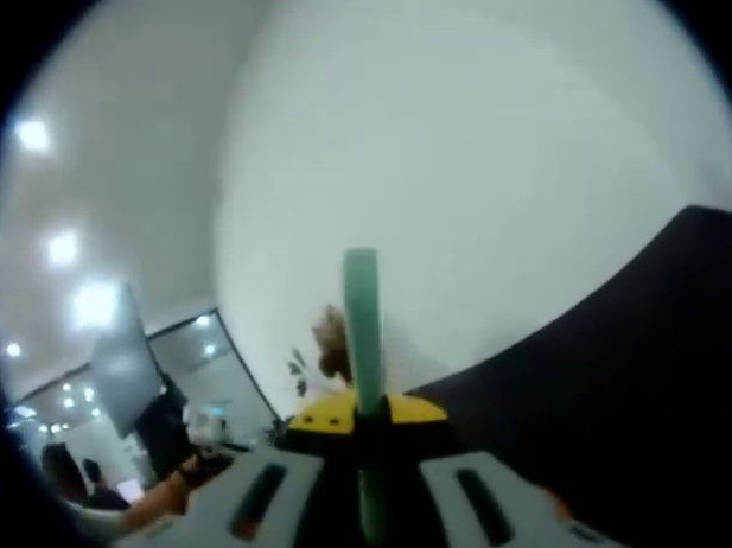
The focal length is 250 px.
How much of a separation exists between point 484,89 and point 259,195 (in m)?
0.99

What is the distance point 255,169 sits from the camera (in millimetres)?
994

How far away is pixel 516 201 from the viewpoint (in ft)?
1.25

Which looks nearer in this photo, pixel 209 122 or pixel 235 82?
pixel 235 82

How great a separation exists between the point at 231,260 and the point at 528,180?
1.71 m

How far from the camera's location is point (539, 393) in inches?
9.23

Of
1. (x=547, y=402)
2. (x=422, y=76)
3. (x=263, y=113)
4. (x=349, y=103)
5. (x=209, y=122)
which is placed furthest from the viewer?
(x=209, y=122)

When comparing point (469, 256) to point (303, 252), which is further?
point (303, 252)

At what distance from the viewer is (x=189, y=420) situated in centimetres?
27.6

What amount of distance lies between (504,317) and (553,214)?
0.24 meters

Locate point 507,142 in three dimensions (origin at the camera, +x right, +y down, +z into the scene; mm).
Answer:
(253, -239, 353)

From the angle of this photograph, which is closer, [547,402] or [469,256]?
[547,402]

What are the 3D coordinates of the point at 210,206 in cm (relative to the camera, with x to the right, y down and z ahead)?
(-122.6, -52.6, 164.0)

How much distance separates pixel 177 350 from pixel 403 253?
284.5cm

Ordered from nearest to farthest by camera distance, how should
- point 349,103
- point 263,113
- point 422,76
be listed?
point 422,76
point 349,103
point 263,113

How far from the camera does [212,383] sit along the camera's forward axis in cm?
213.9

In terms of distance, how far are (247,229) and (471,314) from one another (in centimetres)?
115.6

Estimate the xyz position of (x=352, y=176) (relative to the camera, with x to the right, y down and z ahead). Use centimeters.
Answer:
(-3.5, -25.8, 62.3)

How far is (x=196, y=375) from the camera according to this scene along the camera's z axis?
2.10 meters

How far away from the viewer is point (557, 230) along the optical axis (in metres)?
0.34

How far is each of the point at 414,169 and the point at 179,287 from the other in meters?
2.39

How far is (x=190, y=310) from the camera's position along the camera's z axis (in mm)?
2218

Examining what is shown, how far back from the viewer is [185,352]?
2158mm
